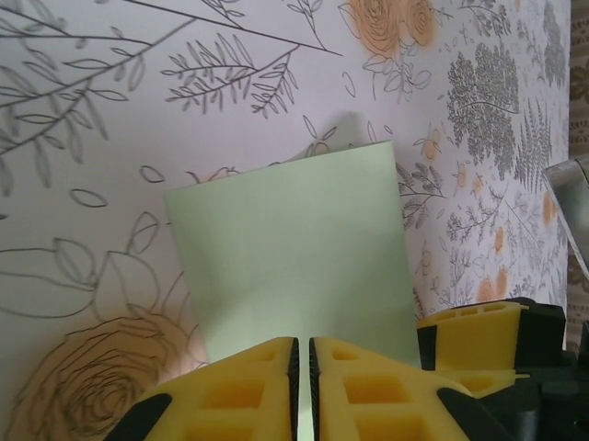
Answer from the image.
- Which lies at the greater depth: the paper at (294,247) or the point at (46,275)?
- the paper at (294,247)
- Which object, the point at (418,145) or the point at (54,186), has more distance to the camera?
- the point at (418,145)
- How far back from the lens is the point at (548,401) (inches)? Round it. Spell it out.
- four inches
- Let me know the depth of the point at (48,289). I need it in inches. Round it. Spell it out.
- three inches
